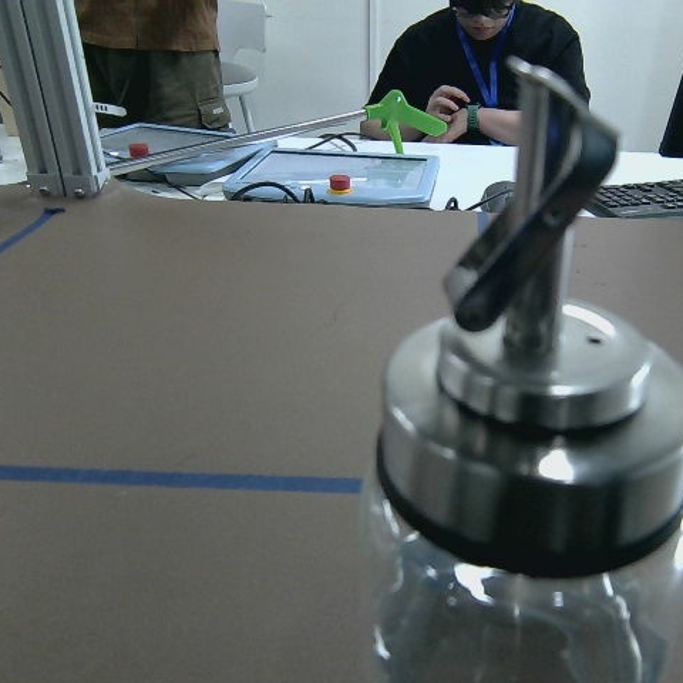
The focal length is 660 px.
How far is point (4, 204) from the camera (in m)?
0.61
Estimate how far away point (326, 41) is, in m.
2.33
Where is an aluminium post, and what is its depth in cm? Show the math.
Location: (47, 93)
Edge pixels: (13, 104), (90, 88)
Span in the image = sqrt((90 - 13)**2 + (104 - 88)**2) = 79 px
True span ~ 6.6 cm
Depth = focal length * true span / span in the image = 660 * 6.6 / 79 = 55.1 cm
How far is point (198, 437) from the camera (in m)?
0.34
